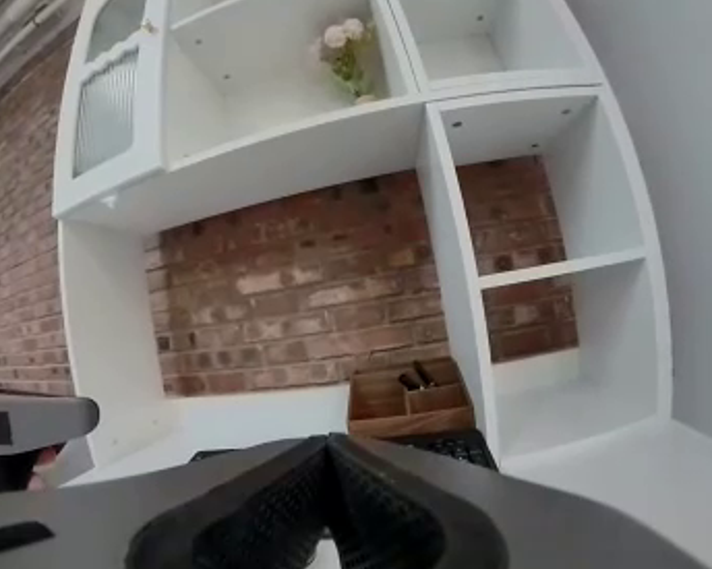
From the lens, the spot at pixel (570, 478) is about 30.1 cm away.
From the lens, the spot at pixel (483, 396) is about 37.8 cm away.
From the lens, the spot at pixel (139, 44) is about 43.0 cm away.
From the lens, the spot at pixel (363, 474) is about 8.3 cm away.
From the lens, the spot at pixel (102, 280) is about 54.7 cm away.
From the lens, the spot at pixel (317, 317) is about 71.3 cm away.
